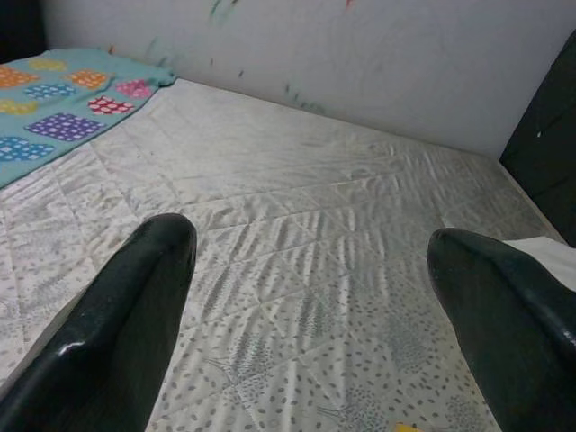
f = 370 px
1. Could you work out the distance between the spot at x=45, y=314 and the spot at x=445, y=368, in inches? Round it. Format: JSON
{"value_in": 22}
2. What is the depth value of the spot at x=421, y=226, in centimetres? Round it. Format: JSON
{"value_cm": 86}
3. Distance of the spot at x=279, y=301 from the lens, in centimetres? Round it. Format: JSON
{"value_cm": 57}
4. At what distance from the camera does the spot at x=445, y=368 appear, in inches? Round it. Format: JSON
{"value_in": 21}
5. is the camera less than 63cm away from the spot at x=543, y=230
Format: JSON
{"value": false}
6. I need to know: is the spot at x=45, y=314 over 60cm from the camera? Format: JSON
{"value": false}
